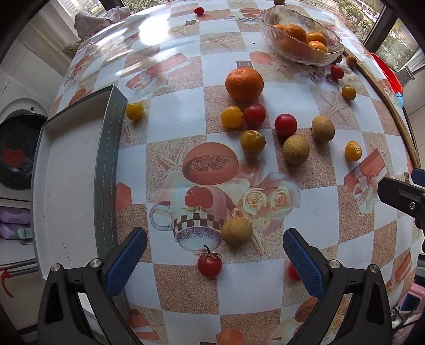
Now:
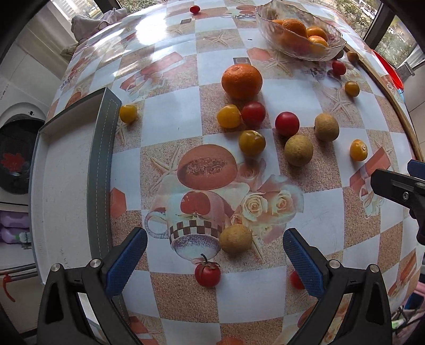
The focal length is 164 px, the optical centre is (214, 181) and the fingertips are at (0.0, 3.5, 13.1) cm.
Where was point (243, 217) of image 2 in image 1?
[243, 210]
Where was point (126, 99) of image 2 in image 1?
[132, 98]
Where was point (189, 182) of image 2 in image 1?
[193, 177]
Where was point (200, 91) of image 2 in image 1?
[204, 92]
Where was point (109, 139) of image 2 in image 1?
[116, 135]
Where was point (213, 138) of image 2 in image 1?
[217, 137]
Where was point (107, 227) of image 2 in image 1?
[112, 220]
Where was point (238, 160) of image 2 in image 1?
[239, 158]
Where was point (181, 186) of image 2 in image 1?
[185, 181]
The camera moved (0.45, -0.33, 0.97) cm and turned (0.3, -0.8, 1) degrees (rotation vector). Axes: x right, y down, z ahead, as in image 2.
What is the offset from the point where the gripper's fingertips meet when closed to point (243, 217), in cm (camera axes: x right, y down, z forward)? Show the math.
Match in image 1: (243, 210)
Lens distortion: small
Corrected for the turn = (243, 210) rotated by (-0.3, 0.8, -1) degrees = (246, 210)
Disparity in y = 210 − 217 = -7 px, too small to triangulate
Estimated depth ≈ 13.3 cm
Right of the camera = (x − centre x) × depth / focal length = (243 − 214) × 13.3 / 164 = 2.4 cm
Down from the camera = (y − centre y) × depth / focal length = (217 − 181) × 13.3 / 164 = 2.9 cm
From the fingertips = (right, down, depth) − fingertips = (2.4, 2.9, 13.3) − (0.0, 3.5, 13.1) = (2.4, -0.6, 0.2) cm
If I closed now, would that point be between the fingertips? maybe
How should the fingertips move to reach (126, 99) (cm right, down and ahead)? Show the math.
Match in image 1: (132, 98)
Lens distortion: too large to triangulate
Estimated depth ≈ 16.8 cm
Right of the camera ≈ -11.1 cm
Down from the camera ≈ -10.4 cm
From the fingertips = (right, down, depth) − fingertips = (-11.1, -10.4, 16.8) − (0.0, 3.5, 13.1) = (-11.1, -13.9, 3.7) cm
If I closed now, would that point be between the fingertips? no
